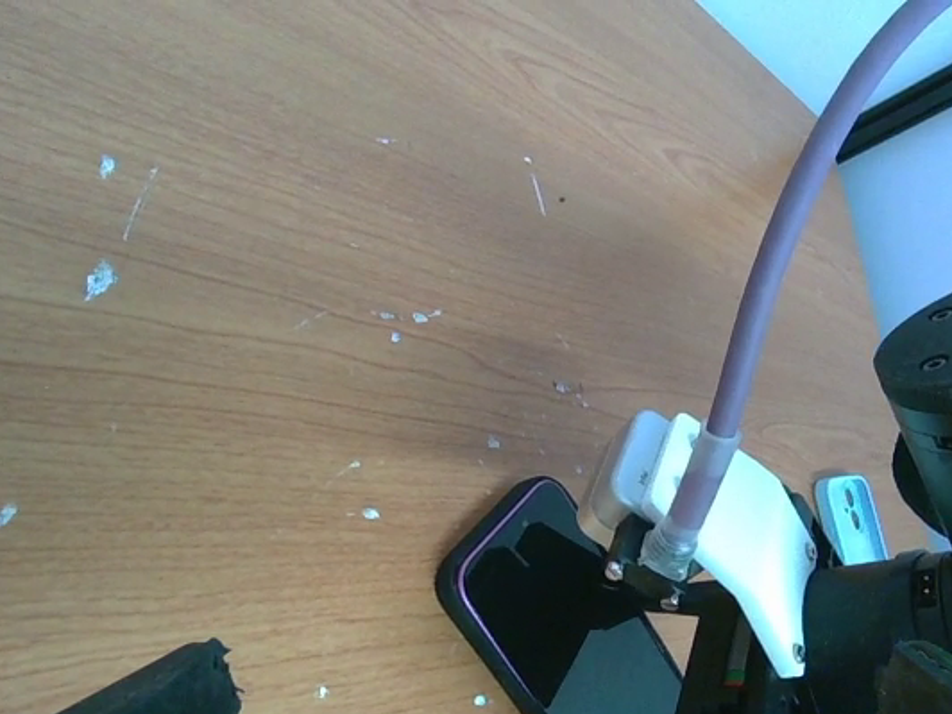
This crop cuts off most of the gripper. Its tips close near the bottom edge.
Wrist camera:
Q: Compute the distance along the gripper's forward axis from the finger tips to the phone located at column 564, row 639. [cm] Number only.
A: 14.9
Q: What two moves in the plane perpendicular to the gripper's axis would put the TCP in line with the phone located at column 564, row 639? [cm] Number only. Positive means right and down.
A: (0.5, 12.2)
